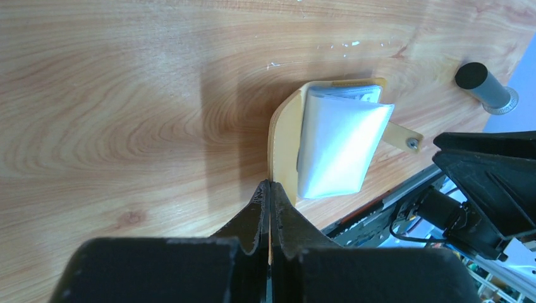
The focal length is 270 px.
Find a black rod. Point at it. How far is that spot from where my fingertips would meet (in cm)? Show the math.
Where the fingertips would meet: pixel (270, 186), depth ≈ 14.9 cm
Black rod: pixel (483, 85), depth ≈ 36.0 cm
Forward = object depth - fingertip depth = 36.0 - 14.9 = 21.1 cm
Right of the fingertips ≈ 28.2 cm
Down from the fingertips ≈ -10.9 cm
Straight-line distance = √(forward² + right² + down²) = √(21.1² + 28.2² + (-10.9)²) = 36.9 cm
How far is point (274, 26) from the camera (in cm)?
15.8
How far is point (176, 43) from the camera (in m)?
0.13
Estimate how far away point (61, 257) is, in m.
0.14
